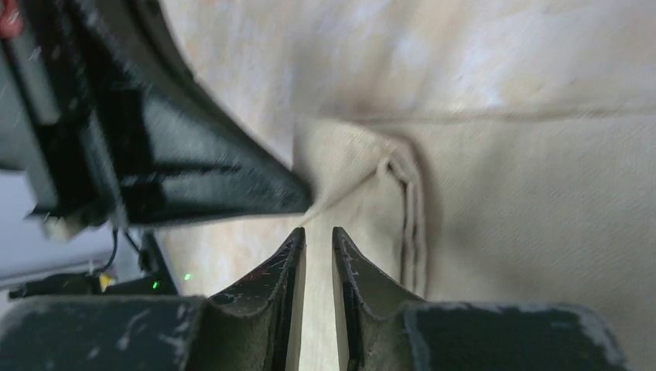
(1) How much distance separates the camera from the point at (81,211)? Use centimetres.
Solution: 13.4 centimetres
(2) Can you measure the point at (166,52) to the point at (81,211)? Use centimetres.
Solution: 7.6 centimetres
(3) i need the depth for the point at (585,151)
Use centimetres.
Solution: 10.1 centimetres
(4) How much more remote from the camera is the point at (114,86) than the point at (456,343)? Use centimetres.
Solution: 9.9 centimetres
